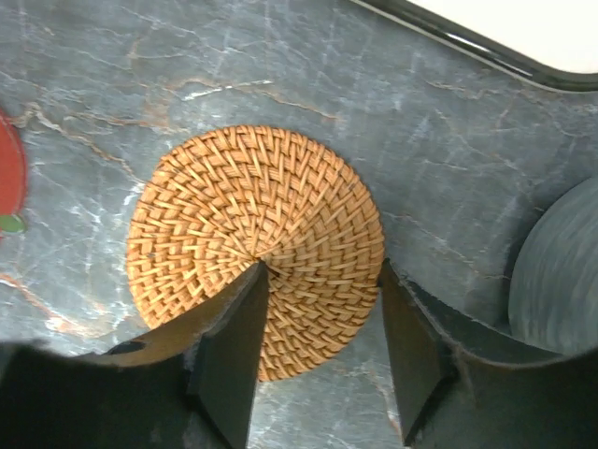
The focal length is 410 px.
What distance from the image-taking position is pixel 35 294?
167 mm

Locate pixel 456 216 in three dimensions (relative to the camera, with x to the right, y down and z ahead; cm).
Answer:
(6.2, -0.3, 15.6)

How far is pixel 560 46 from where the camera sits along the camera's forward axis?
5.51 inches

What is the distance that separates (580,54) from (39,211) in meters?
0.211

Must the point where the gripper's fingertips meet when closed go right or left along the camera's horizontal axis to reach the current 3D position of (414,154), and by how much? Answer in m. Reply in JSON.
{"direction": "right", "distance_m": 0.035}

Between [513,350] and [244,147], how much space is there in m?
0.113

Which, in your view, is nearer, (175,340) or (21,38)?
(175,340)

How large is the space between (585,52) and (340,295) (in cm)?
12.6

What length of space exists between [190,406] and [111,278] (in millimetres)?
116

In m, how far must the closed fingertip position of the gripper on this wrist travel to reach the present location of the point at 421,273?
0.041

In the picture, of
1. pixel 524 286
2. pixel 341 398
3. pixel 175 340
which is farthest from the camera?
pixel 341 398

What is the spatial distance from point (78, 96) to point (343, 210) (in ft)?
0.354

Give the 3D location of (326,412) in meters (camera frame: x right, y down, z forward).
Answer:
(0.012, 0.079, 0.169)

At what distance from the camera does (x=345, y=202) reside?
15.0cm

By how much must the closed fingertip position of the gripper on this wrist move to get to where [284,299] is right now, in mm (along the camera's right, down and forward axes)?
(-15, 12, 7)

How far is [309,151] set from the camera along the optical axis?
0.150m

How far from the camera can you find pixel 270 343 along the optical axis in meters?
0.159

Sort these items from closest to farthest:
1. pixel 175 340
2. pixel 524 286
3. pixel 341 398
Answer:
pixel 175 340 < pixel 524 286 < pixel 341 398

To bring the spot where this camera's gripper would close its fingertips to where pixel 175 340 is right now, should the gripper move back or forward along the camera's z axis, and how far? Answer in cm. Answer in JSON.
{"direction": "back", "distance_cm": 7.0}

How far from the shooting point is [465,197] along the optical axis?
154mm

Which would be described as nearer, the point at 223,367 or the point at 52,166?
the point at 223,367

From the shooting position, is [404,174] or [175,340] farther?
[404,174]

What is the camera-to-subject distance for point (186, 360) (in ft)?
0.218

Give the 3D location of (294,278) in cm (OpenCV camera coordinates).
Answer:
(-0.1, 2.0, 15.4)

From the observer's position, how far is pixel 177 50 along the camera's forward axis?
0.152 meters

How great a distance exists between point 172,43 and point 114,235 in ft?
0.249

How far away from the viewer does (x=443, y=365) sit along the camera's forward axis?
0.066 meters
